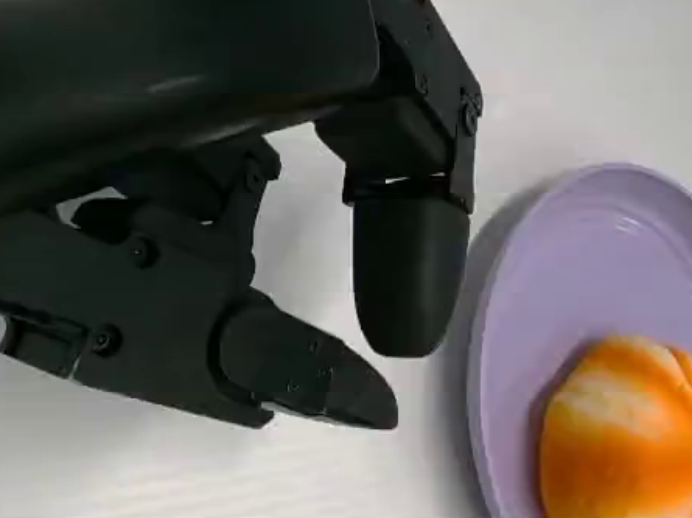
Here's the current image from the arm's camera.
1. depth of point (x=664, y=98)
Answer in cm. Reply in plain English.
Roughly 32.0 centimeters from the viewpoint.
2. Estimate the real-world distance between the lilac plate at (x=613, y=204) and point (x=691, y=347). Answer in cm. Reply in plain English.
The distance is about 8.6 centimeters.
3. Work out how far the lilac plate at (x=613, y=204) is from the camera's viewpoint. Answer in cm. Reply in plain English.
27.5 centimeters.
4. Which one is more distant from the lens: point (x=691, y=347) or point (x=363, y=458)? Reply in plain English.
Point (x=691, y=347) is the more distant one.
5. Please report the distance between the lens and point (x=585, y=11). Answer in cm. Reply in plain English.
Roughly 29.7 centimeters.
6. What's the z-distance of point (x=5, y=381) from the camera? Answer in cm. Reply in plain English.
16.5 centimeters or so.
